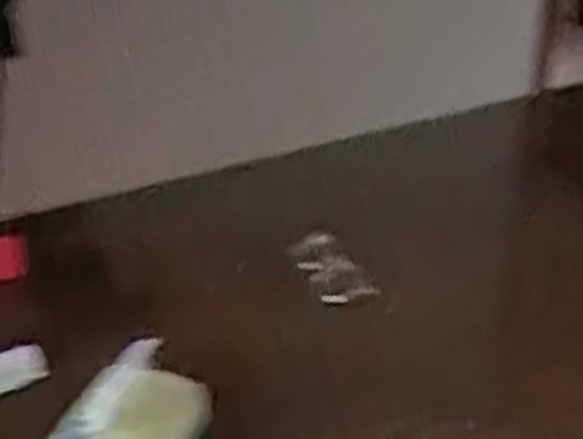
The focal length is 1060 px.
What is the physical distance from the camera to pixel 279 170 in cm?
152.1

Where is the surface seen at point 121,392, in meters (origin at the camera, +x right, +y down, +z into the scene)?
(-0.147, 0.150, 0.905)

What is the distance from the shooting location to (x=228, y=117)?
139.8 centimetres

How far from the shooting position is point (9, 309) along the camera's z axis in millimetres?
1479

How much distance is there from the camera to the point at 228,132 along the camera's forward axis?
1.45 meters

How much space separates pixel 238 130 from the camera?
1422mm

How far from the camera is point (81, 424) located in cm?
89.2

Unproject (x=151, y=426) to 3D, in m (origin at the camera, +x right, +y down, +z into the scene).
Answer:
(-0.122, 0.181, 0.912)

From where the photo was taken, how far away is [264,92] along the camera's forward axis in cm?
140.8

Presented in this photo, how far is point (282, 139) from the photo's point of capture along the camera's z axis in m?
1.50

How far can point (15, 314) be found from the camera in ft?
4.92
